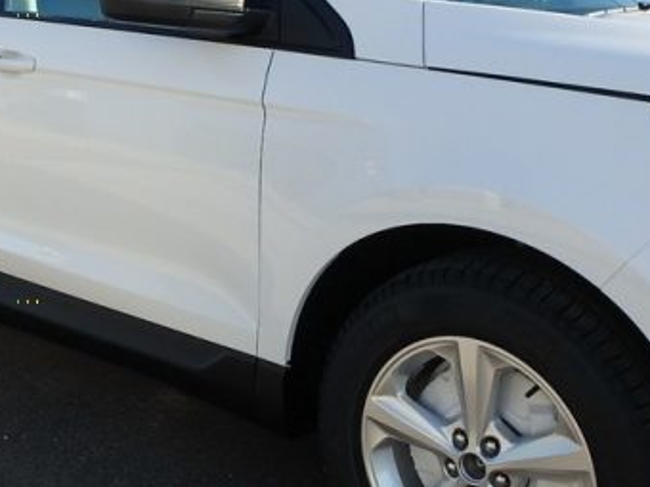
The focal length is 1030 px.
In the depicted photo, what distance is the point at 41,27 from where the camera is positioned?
2.92 m

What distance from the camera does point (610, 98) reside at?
188 cm

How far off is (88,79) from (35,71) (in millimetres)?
238

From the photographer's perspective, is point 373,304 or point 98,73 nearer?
point 373,304

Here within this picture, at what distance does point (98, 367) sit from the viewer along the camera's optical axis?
3897 millimetres

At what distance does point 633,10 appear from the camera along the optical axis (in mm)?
2593

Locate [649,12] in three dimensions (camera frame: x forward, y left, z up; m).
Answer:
(2.54, -0.83, 0.59)

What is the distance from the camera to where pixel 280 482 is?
3043mm

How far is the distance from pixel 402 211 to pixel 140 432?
5.25ft

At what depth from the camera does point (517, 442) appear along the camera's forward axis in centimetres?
210

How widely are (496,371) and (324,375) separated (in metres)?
0.47

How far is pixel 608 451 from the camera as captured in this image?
1908 millimetres

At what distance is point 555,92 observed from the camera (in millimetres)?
1940

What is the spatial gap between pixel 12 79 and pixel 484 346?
65.2 inches

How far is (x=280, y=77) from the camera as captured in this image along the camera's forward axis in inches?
92.2

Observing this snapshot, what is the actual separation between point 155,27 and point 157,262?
59cm

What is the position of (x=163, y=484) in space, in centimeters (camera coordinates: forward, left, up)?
(305, 46, -69)

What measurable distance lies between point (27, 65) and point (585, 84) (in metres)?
1.67

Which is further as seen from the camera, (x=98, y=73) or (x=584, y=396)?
(x=98, y=73)

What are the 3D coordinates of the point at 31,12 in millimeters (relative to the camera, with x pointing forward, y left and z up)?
(3019, 843, 671)
